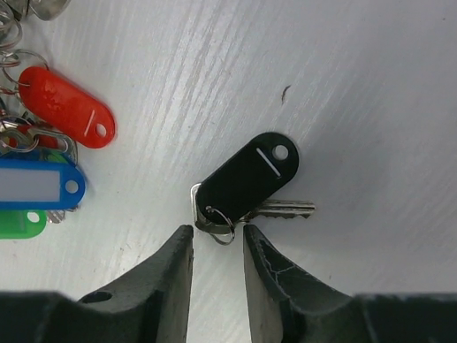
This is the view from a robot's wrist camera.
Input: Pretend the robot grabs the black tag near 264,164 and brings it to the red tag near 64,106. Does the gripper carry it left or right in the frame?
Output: left
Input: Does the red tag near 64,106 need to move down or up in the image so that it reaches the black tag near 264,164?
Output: down
